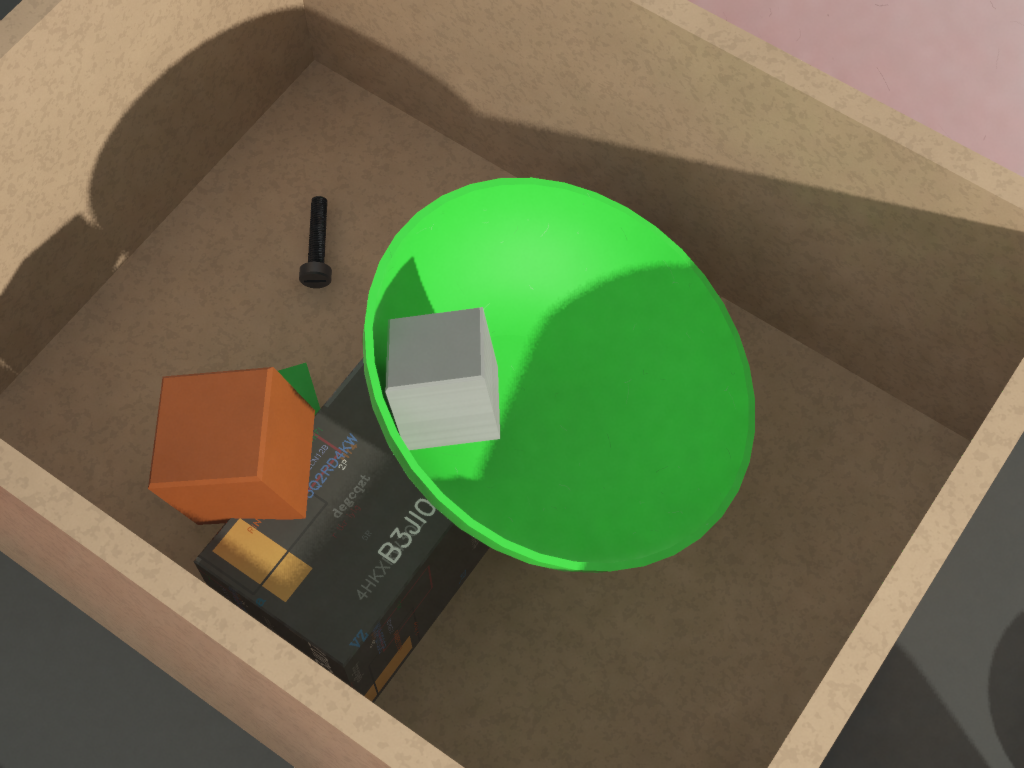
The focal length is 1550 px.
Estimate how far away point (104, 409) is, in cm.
70.7
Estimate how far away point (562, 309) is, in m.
0.631
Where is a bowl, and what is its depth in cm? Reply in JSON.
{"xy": [575, 376], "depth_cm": 62.5}
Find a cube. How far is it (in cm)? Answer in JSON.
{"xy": [232, 446], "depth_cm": 57.0}
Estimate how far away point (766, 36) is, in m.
1.382
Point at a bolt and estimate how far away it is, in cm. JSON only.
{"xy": [316, 252], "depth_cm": 73.1}
